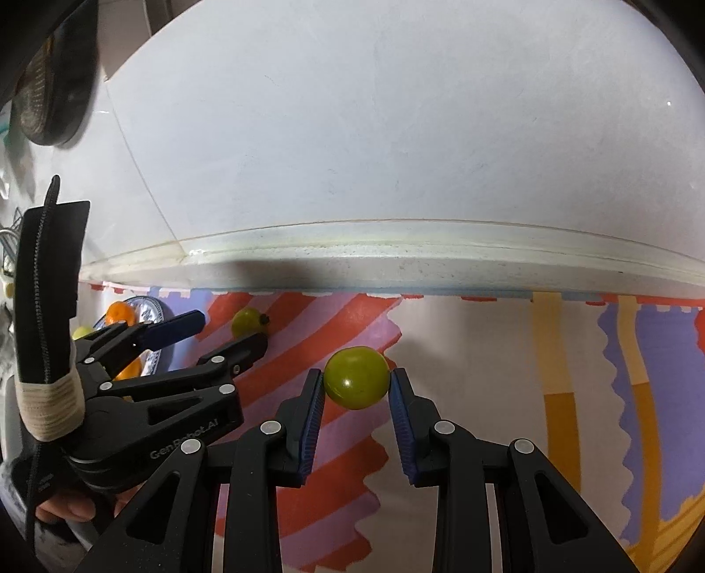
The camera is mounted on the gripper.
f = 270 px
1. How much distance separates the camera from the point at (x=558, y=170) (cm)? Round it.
It's 11 cm away.
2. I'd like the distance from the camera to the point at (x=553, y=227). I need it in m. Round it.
About 0.14 m from the camera.
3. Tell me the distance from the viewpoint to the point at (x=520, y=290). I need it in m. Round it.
It's roughly 0.17 m from the lens.
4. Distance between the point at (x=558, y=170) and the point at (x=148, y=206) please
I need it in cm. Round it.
About 33 cm.
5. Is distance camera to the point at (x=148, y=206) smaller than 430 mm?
yes
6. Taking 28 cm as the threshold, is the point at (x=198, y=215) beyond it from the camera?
no
